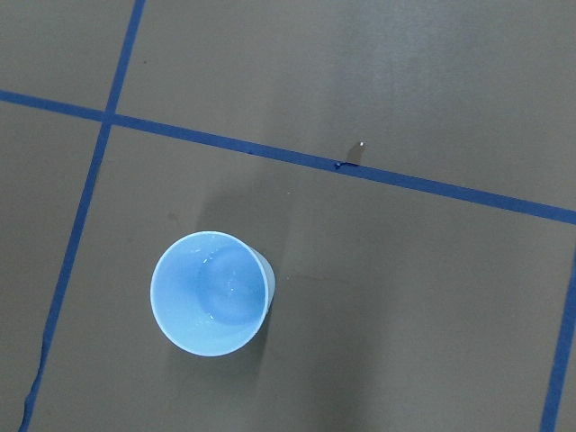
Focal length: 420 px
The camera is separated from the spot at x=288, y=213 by 34 cm.
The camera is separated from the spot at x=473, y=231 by 32 cm.
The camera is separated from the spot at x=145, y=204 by 36 cm.
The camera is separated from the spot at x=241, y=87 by 36 cm.
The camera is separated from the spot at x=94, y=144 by 37 cm.
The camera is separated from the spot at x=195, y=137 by 36 cm.
